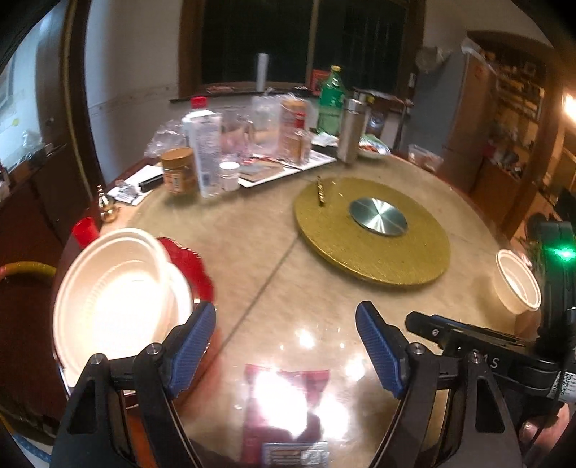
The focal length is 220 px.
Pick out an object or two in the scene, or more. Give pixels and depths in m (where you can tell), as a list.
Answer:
- peanut butter jar [178,171]: 0.364 m
- red packet [284,411]: 0.170 m
- green bottle [331,101]: 0.784 m
- round marble-topped table [259,252]: 0.340 m
- steel flask [351,131]: 0.556 m
- clear red-capped bottle [203,148]

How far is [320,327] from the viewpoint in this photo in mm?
252

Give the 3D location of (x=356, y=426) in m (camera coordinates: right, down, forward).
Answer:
(0.072, 0.198, 0.157)

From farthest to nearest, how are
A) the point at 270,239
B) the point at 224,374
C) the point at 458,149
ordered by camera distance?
the point at 458,149
the point at 270,239
the point at 224,374

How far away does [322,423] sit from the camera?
161 mm

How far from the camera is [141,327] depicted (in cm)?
14.4

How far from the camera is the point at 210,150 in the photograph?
352 millimetres

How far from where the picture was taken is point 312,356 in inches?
8.76

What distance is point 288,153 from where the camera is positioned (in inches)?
21.08

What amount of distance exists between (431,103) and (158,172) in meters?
1.826

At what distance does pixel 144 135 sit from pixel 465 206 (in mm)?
1916

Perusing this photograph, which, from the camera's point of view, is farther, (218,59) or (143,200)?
(218,59)

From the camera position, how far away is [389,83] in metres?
1.483

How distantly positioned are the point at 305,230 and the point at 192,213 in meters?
0.219

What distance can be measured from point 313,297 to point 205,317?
206 mm

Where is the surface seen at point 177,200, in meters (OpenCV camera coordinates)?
(-0.234, -0.074, 0.429)

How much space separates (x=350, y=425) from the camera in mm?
158

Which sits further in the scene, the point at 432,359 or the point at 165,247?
the point at 165,247
